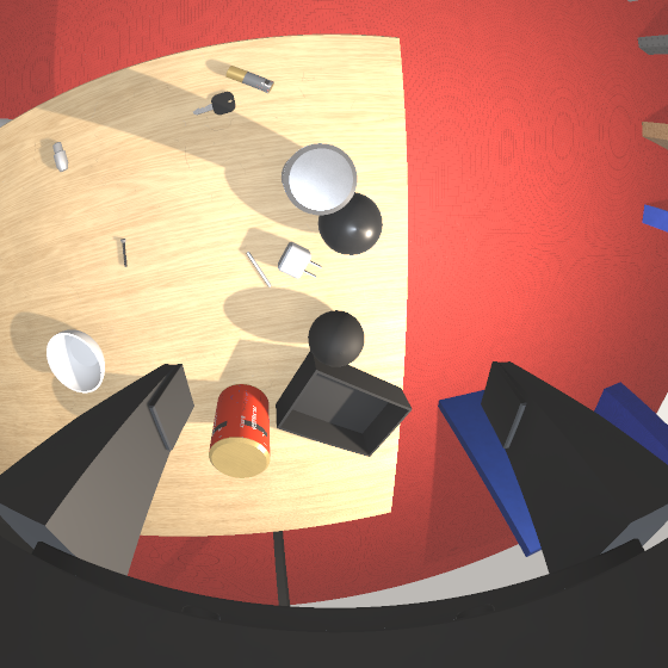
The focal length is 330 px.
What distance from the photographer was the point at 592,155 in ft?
4.083

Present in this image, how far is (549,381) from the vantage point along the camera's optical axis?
1958 mm

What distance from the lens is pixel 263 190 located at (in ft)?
1.085

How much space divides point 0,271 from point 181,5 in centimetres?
124.4

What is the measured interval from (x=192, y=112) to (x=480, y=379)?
1900 millimetres

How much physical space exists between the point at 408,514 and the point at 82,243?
2798 millimetres

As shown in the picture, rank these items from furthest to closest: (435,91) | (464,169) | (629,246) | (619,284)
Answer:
(619,284), (629,246), (464,169), (435,91)

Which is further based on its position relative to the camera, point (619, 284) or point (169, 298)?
point (619, 284)

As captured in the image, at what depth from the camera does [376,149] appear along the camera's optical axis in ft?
1.075

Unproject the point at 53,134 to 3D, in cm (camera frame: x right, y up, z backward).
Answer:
(-33.0, 23.5, -24.1)

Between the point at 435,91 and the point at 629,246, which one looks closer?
the point at 435,91

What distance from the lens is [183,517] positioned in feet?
1.889

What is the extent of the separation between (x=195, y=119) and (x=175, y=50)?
1.090 metres

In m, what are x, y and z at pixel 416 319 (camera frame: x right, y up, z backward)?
(0.392, 0.070, -1.540)

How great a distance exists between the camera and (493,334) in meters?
1.668

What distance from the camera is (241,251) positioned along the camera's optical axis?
35.9 cm

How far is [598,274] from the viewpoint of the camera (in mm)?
1616
